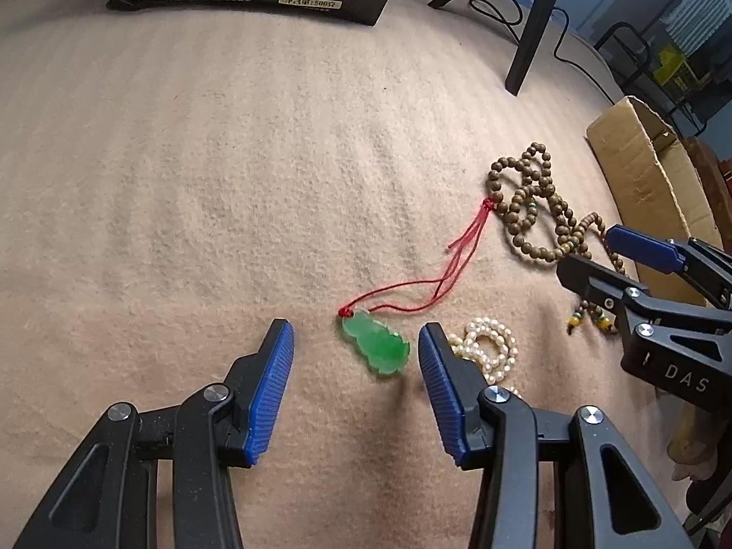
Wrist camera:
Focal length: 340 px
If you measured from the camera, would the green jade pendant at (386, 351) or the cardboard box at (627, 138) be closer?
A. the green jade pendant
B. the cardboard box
A. the green jade pendant
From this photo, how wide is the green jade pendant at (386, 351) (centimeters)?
1.5 centimeters
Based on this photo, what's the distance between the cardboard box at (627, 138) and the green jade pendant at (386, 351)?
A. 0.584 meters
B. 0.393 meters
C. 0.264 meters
C. 0.264 meters
